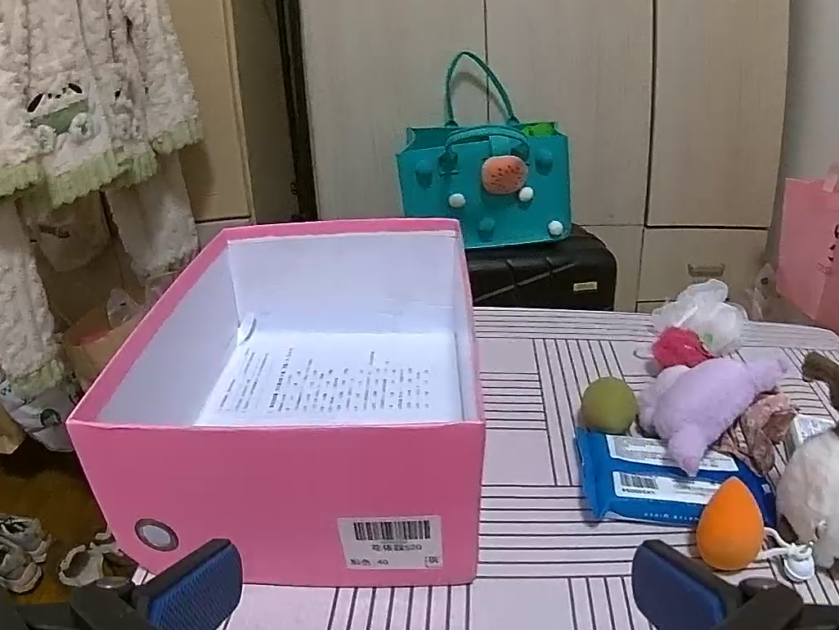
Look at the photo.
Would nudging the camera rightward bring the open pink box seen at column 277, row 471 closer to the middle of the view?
No
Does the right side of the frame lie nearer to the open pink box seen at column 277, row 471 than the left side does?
No
